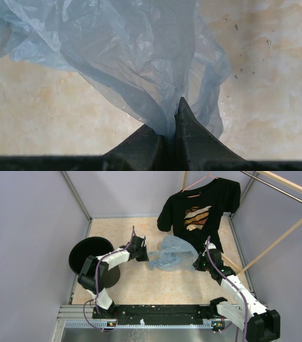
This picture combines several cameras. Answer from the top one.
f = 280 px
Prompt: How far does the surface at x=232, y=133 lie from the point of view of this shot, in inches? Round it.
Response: ~10 in.

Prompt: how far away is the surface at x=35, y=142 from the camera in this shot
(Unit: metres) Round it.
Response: ~0.35 m.

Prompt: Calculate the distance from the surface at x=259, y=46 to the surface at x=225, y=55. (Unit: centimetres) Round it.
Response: ~3 cm.

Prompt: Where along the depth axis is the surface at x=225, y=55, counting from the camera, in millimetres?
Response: ~232 mm.

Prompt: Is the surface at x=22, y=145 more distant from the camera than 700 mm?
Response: No.

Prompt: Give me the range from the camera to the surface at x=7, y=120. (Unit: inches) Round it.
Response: ~15 in.

